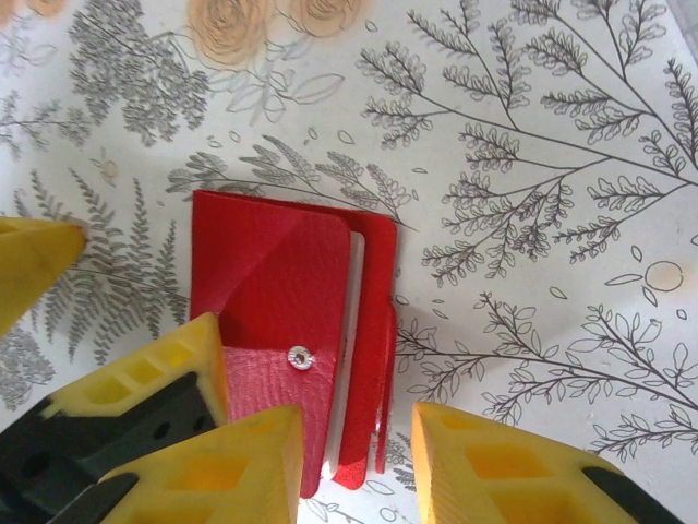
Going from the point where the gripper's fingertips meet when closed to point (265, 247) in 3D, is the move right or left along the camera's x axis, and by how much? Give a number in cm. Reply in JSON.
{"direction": "left", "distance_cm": 3.2}

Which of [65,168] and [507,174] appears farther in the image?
[65,168]

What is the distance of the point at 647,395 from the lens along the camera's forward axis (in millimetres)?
125

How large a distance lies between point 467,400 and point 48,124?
9.09 inches

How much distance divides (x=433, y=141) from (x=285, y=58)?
6.4cm

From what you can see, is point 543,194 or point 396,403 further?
point 396,403

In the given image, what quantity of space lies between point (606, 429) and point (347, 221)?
10.5 cm

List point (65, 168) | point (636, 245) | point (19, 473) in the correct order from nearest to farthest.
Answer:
point (19, 473)
point (636, 245)
point (65, 168)

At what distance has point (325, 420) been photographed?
15.5 cm

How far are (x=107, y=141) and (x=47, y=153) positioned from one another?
44 millimetres

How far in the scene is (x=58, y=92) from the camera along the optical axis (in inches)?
7.97

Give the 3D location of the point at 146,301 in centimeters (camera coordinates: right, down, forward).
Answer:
(-9.7, 1.9, 20.0)

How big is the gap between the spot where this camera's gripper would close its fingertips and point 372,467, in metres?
0.082

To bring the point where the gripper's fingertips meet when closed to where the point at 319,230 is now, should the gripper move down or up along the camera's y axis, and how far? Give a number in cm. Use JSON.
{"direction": "up", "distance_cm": 4.6}

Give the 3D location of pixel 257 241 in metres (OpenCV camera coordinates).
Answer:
(-0.034, -0.007, 0.153)

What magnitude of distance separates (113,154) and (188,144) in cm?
4.5

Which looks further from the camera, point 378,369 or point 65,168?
point 65,168

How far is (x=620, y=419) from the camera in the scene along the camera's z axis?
129 millimetres

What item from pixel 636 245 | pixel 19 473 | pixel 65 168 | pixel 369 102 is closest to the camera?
pixel 19 473

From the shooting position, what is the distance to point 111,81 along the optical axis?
18.9 cm

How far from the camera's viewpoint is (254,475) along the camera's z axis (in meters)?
0.064

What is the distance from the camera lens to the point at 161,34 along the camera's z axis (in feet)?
0.573

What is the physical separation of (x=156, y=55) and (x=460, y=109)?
0.427 ft

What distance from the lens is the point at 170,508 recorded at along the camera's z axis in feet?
0.189

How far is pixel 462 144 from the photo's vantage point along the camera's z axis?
136 mm

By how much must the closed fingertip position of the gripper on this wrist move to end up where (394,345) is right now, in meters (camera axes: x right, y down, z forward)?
(0.014, -0.006, 0.059)

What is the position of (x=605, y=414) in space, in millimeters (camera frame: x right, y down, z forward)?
(79, 47, 130)
